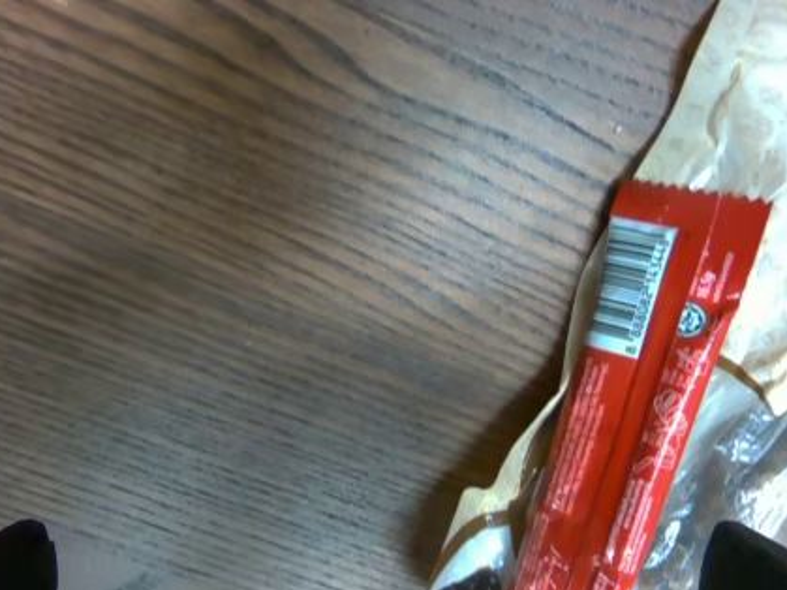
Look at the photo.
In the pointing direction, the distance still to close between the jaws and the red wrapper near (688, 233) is 6.9 cm.
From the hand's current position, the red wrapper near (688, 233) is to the right.
